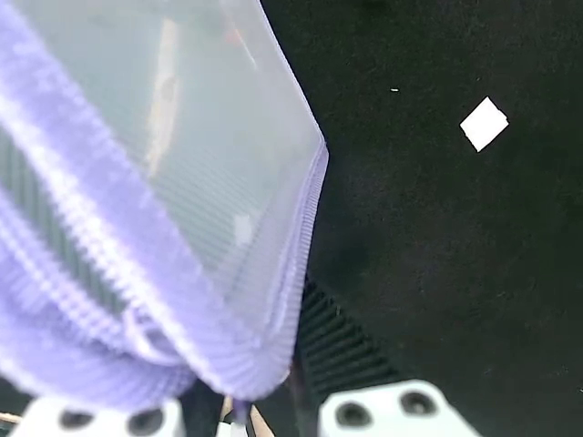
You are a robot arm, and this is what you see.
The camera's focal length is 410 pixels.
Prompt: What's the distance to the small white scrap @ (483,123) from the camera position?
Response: around 9.9 inches

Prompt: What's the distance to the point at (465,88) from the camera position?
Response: around 9.7 inches

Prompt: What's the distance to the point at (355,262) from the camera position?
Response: around 10.6 inches

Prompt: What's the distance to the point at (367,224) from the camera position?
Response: around 10.4 inches

